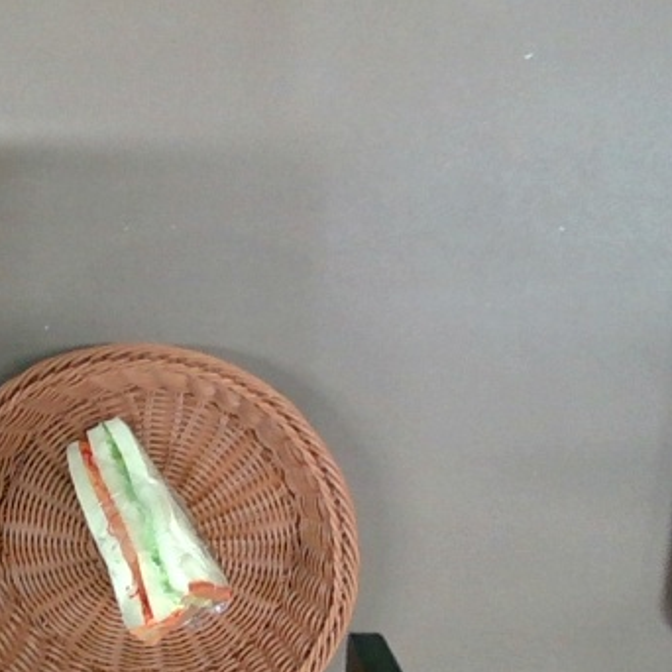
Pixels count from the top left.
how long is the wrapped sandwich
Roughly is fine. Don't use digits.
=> Fourteen centimetres
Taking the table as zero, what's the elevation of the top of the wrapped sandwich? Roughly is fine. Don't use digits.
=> Nine centimetres
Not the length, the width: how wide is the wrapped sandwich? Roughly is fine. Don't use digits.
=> Six centimetres
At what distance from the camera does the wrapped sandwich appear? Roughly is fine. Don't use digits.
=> Forty-eight centimetres
